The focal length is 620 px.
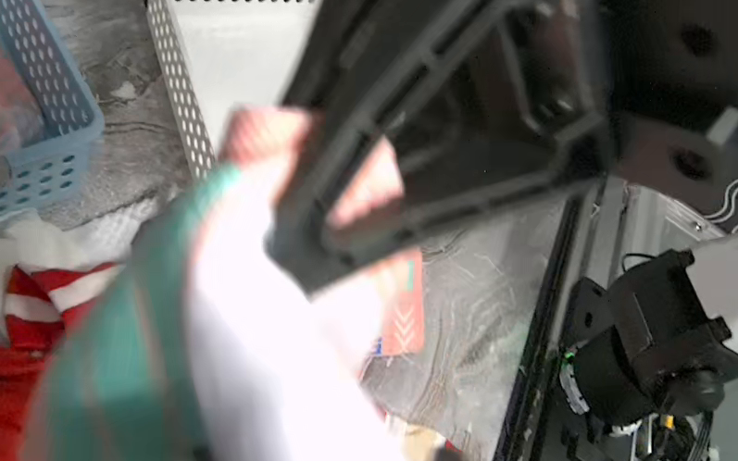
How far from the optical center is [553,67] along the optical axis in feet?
0.408

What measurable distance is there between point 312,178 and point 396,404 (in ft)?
1.279

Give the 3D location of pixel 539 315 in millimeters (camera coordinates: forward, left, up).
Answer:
(576, -148, -65)

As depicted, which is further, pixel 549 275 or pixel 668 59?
pixel 549 275

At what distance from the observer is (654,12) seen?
12.2cm

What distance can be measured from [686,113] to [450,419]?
1.269 ft

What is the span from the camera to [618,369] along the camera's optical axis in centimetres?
48.9

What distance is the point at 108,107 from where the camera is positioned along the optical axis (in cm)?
50.0

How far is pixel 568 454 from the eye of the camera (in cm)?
50.0

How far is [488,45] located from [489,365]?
42.9 cm

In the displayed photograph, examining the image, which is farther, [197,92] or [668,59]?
[197,92]

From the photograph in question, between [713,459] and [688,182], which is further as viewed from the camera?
[713,459]

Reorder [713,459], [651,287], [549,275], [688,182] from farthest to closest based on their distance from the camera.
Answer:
1. [549,275]
2. [713,459]
3. [651,287]
4. [688,182]

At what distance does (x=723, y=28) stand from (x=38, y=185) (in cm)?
40.6

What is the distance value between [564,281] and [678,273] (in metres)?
0.165

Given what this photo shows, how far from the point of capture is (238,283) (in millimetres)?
98

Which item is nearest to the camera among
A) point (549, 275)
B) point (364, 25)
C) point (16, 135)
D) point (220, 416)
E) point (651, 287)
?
point (220, 416)

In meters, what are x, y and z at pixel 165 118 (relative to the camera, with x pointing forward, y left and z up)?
(0.517, 0.176, 0.092)

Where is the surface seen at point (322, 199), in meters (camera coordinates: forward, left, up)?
(0.111, 0.009, 0.006)

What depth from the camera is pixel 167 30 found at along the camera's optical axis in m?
0.498

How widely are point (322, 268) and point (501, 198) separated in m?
0.041

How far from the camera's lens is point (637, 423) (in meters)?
0.515

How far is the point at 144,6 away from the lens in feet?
1.873
